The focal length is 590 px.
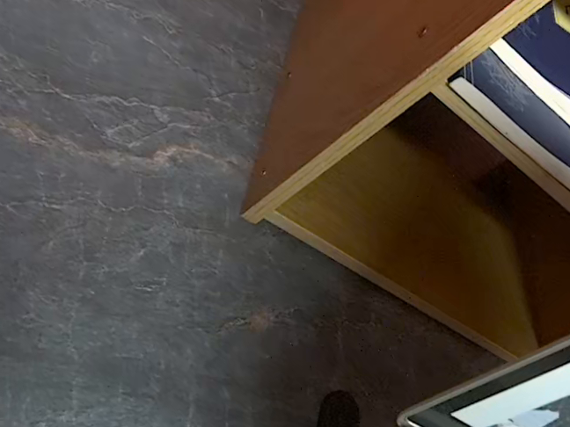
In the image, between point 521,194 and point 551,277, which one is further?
point 521,194

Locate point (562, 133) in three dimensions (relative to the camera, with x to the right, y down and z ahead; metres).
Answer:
(0.169, -0.045, 0.332)

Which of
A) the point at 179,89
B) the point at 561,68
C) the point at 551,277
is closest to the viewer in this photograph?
the point at 561,68

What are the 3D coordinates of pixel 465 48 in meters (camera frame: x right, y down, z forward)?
(0.089, -0.076, 0.274)

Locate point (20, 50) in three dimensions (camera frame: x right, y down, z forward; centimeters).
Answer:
(-14.0, -8.7, 36.6)

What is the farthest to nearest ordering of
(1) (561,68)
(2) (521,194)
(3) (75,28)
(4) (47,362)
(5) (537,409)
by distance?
(2) (521,194), (3) (75,28), (1) (561,68), (4) (47,362), (5) (537,409)

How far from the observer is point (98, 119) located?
37.7cm

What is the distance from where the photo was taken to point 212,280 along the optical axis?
379 mm

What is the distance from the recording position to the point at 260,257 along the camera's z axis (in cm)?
40.7

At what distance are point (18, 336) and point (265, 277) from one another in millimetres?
140

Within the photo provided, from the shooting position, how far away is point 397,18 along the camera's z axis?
1.140 ft

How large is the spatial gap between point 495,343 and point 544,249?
12.8 cm

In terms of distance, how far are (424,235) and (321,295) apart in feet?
0.377

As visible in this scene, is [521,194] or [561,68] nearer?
[561,68]

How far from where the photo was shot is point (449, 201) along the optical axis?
1.734 feet

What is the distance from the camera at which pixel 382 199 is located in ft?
1.555

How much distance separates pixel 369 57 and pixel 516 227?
1.033 feet

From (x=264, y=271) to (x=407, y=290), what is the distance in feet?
0.381

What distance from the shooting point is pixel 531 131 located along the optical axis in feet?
1.012

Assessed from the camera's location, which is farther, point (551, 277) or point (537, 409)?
point (551, 277)

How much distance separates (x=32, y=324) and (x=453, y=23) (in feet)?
0.791

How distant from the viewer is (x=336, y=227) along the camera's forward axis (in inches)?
16.96

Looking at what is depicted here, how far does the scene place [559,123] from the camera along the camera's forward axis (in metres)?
0.338
